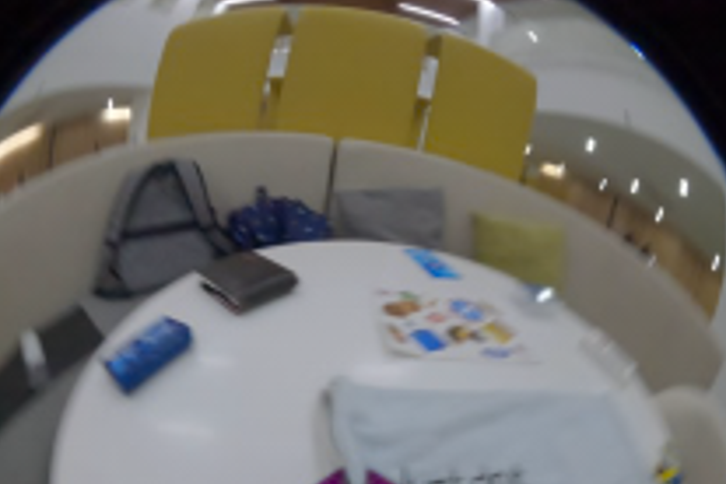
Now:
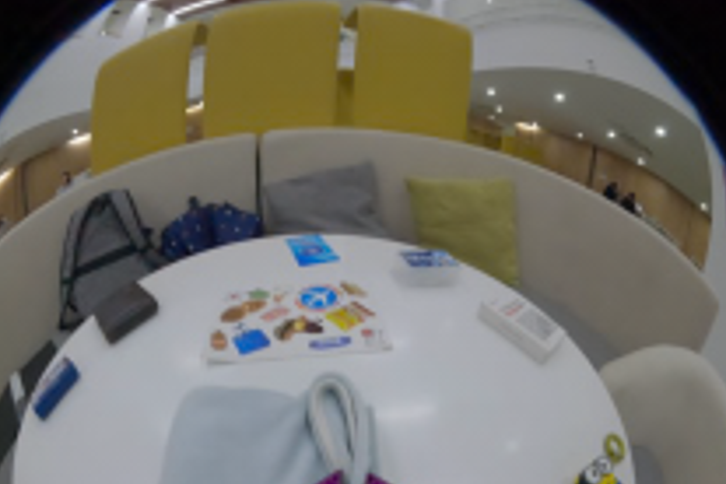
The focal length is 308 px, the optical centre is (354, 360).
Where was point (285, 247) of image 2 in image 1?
[406, 256]
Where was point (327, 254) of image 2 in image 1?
[451, 271]
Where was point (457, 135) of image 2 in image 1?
[513, 175]
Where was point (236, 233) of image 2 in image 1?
[307, 232]
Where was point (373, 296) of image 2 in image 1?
[508, 317]
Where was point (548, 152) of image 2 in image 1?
[570, 196]
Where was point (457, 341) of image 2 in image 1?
[575, 365]
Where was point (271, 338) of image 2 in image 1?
[447, 340]
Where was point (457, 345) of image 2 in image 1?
[576, 368]
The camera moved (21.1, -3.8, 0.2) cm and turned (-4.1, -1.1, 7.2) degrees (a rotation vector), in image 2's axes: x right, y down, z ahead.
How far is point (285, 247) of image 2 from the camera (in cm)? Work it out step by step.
Match in image 1: (406, 256)
Lens distortion: too large to triangulate
Depth ≈ 54.1 cm
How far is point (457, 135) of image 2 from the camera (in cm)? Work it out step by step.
Match in image 1: (513, 175)
Lens distortion: too large to triangulate
Depth ≈ 109.3 cm
